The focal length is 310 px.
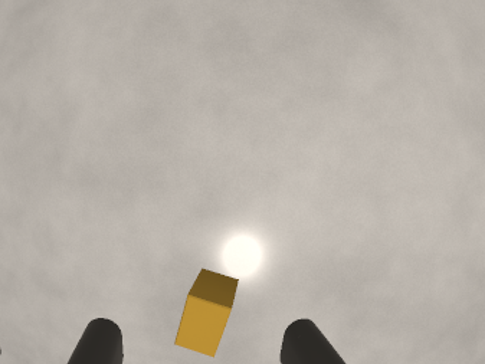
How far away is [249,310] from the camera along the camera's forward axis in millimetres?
146

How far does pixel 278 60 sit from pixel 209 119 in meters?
0.041

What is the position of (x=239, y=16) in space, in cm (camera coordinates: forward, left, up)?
(13.1, -0.2, 7.6)

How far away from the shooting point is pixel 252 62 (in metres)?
0.133

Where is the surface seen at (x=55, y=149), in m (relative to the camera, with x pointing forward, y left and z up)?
(0.145, 0.097, 0.021)

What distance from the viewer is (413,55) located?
127 mm

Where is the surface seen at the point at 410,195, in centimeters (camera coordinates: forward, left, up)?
(13.4, -7.9, -0.3)

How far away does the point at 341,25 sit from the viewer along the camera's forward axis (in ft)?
0.420

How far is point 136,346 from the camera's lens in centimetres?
15.5

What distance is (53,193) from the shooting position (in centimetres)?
14.8

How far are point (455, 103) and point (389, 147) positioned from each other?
1.77 inches

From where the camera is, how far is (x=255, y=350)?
0.149 meters

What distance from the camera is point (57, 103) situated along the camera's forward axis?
0.142 meters

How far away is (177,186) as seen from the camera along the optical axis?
0.142 m
